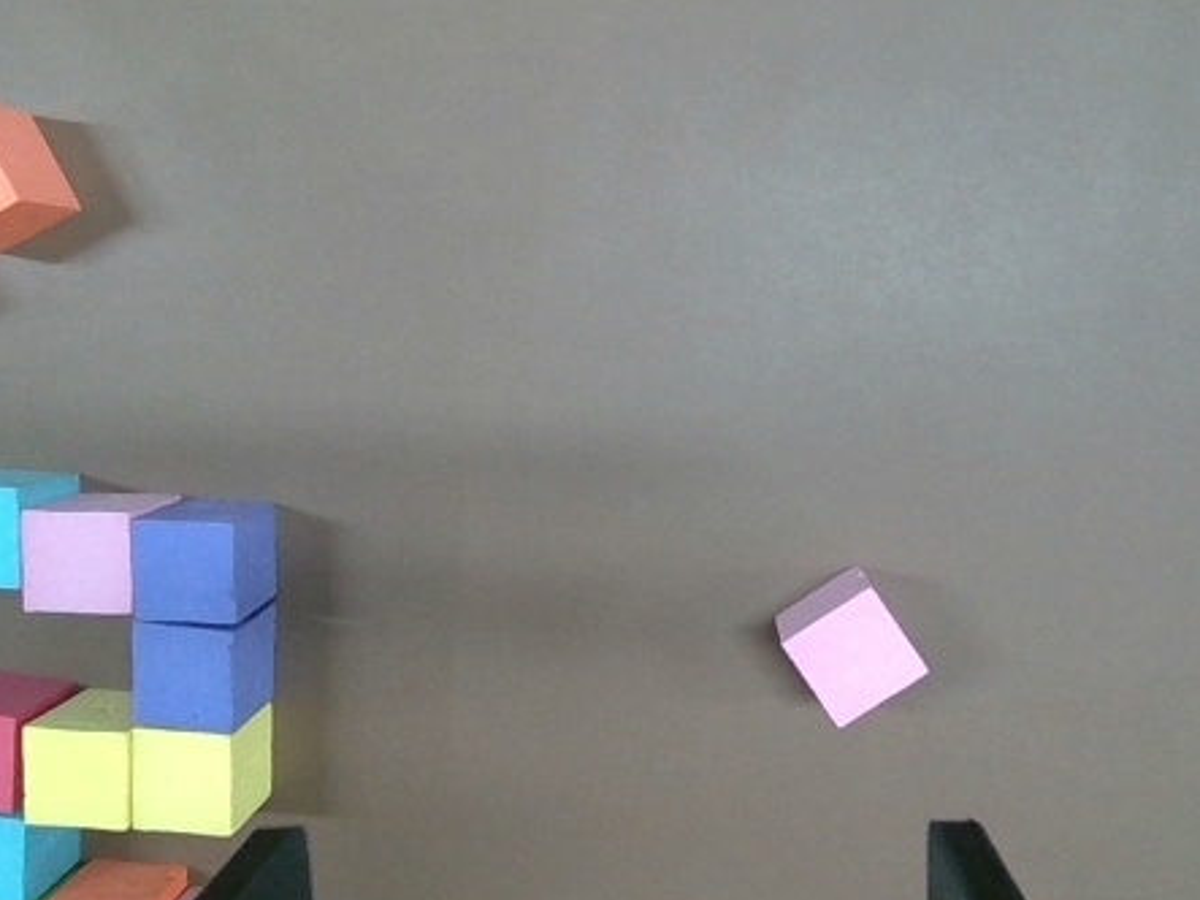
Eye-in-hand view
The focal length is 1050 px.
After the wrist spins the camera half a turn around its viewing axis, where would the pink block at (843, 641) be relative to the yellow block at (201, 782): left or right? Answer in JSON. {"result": "left"}
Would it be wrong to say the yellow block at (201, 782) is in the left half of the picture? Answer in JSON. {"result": "no"}
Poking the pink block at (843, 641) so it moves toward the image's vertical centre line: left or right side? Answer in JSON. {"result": "right"}
